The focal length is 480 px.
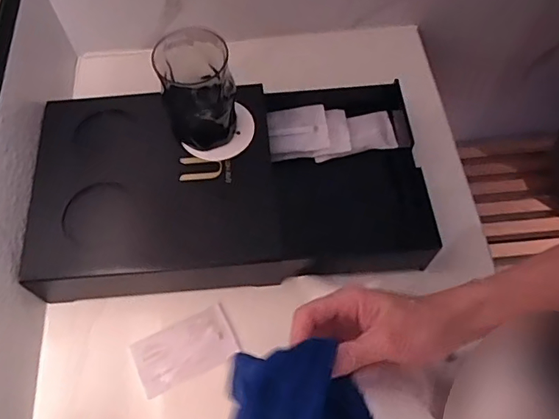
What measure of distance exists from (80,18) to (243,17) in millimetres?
219

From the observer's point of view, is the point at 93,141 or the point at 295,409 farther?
the point at 93,141

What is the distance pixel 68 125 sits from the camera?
531 mm

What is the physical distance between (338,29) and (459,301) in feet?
1.579

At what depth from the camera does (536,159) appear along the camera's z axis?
1.005 meters

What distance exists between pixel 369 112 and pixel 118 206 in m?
0.327

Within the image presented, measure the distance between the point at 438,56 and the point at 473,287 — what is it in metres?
0.532

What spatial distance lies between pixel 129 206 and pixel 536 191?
0.792 metres

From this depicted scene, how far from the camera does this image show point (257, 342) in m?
0.504

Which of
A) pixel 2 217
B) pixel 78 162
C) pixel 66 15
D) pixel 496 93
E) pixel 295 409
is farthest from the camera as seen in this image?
pixel 496 93

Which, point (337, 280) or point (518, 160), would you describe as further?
point (518, 160)

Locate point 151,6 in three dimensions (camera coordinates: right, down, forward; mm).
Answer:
(-172, -270, 633)

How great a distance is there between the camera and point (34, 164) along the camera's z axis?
1.689 feet

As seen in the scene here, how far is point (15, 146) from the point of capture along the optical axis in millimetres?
479

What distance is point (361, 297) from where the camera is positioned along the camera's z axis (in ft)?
1.188

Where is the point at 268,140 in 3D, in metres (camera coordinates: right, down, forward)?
(-0.013, -0.083, 0.578)

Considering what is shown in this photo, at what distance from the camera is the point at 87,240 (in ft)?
1.574

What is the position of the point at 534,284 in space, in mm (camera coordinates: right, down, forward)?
(183, 54, 358)

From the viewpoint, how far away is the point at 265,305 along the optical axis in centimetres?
51.7

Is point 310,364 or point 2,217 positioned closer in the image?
point 310,364

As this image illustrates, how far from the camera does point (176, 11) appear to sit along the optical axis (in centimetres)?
64.1

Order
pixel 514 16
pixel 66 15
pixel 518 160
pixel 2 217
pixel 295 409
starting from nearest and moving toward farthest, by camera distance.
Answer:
pixel 295 409 → pixel 2 217 → pixel 66 15 → pixel 514 16 → pixel 518 160

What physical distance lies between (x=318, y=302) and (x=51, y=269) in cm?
27.5
